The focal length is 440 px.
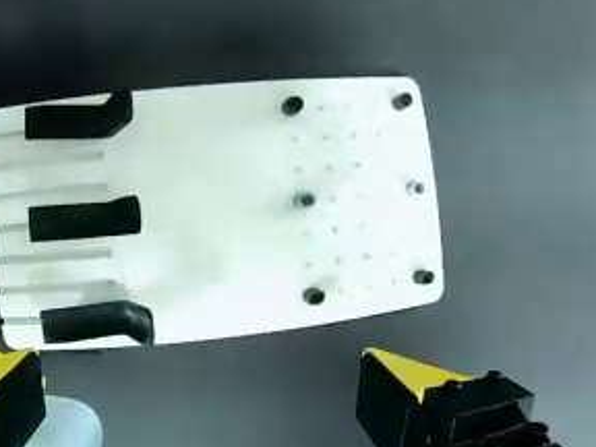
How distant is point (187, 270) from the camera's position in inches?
10.08

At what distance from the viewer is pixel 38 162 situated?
23.3 centimetres

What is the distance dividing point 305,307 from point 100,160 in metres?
0.16

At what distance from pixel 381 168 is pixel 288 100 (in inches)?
3.04

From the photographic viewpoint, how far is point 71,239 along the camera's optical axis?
0.22m

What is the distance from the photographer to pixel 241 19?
277 mm

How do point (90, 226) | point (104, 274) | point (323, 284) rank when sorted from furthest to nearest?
point (323, 284) → point (104, 274) → point (90, 226)

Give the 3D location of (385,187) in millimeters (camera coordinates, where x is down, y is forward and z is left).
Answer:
(-24, 290, -59)

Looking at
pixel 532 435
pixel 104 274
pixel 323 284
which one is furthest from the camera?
pixel 323 284

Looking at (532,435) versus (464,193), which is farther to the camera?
(464,193)

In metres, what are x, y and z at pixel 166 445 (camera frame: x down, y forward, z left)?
(0.150, 0.257, 0.081)

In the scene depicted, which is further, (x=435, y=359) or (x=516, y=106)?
(x=516, y=106)

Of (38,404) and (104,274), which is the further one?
(104,274)

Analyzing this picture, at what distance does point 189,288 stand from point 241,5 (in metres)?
0.20

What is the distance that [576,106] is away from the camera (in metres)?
0.36

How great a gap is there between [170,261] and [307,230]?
8.6cm

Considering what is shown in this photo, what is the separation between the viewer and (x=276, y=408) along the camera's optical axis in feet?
0.90

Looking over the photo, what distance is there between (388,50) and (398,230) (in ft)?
0.43

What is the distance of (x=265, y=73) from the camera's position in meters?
0.28

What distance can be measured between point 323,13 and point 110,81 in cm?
15.8

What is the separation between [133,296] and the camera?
248 millimetres

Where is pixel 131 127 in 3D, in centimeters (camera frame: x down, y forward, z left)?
(-5.9, 24.9, 10.0)

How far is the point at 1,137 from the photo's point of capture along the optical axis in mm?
226
